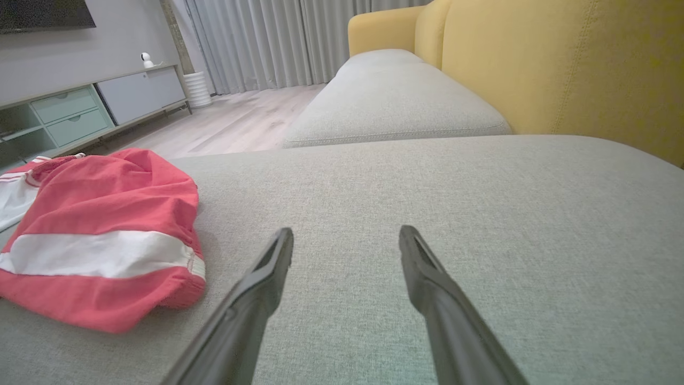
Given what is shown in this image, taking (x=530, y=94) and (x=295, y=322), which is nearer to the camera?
(x=295, y=322)

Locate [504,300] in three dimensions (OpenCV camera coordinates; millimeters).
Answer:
(106, 57, 170)

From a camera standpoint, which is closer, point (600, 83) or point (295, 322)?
point (295, 322)

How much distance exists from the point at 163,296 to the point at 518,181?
335mm

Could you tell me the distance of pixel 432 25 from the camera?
1517 millimetres

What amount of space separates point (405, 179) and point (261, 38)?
391.3 cm

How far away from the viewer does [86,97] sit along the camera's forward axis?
1.756m

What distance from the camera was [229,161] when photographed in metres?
0.426

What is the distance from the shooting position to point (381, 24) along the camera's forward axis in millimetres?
2360

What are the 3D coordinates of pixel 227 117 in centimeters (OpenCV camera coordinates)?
(-108.4, -90.7, 245.5)

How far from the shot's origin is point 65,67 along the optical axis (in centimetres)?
190.1

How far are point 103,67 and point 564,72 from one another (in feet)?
10.516

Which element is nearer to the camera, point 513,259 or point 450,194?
point 513,259

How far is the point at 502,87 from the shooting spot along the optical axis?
0.661 meters

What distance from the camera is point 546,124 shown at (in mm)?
518

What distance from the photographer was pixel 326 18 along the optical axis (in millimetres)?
3129

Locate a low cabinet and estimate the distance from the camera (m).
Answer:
[80, 107], 1.725 m

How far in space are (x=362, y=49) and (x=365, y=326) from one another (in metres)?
2.888
